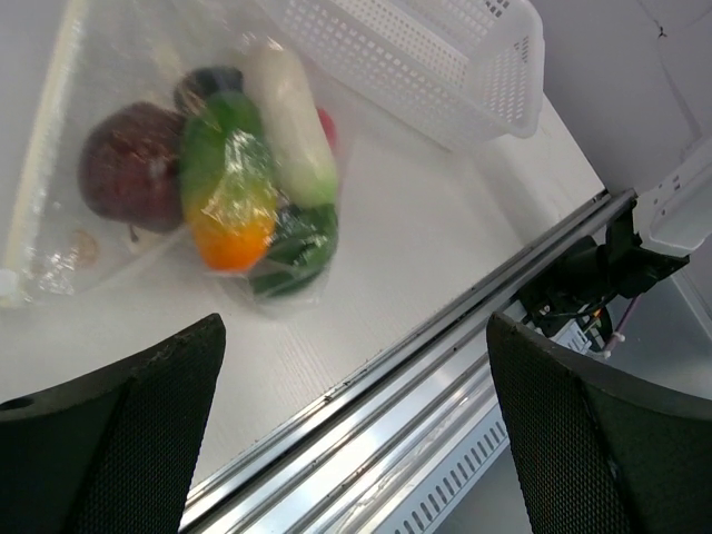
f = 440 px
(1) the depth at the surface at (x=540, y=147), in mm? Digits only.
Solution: 659
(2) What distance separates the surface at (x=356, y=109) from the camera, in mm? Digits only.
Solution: 500
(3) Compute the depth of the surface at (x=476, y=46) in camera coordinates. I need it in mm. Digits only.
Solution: 631
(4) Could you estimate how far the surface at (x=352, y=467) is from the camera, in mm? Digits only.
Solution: 360
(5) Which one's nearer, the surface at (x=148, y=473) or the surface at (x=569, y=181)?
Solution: surface at (x=148, y=473)
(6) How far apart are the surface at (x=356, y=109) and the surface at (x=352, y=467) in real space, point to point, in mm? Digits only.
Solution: 376
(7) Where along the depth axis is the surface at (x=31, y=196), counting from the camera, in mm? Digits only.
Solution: 311
